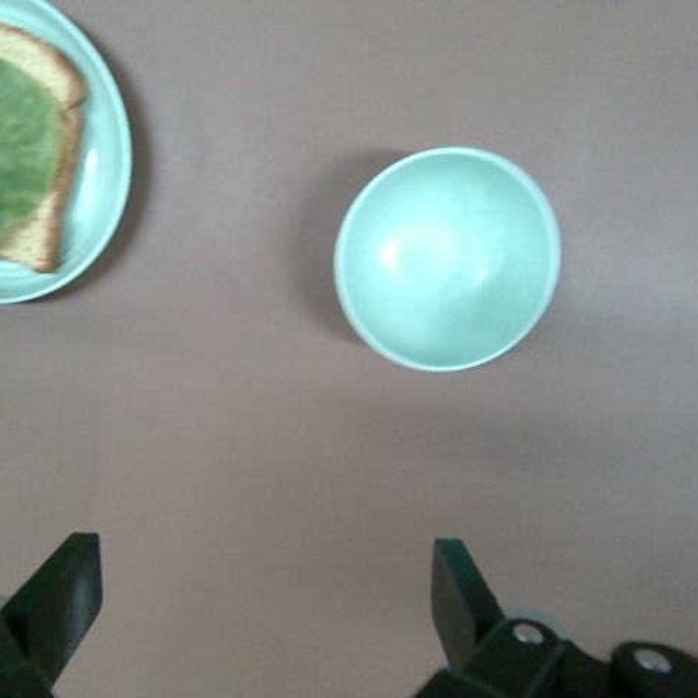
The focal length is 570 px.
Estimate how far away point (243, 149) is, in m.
0.380
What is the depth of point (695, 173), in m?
0.381
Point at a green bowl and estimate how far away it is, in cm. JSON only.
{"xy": [448, 253], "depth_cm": 38.3}
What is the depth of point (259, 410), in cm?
42.1
